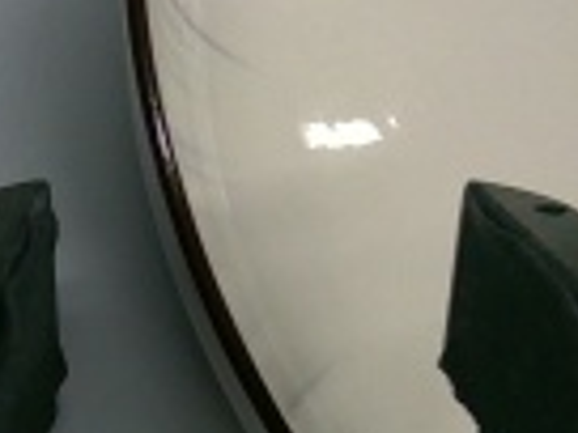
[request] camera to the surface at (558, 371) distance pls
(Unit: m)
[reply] Relative to the camera, the surface at (558, 371) sits at a depth of 0.083 meters.
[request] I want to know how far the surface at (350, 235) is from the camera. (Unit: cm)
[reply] Measured from the camera, the surface at (350, 235) is 14.2 centimeters away.
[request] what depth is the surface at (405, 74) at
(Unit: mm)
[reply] The surface at (405, 74) is at a depth of 161 millimeters.
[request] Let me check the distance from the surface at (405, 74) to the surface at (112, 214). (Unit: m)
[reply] The surface at (405, 74) and the surface at (112, 214) are 0.062 meters apart.
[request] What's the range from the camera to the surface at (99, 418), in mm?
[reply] The surface at (99, 418) lies at roughly 111 millimeters from the camera.
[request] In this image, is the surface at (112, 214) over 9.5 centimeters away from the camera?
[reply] yes
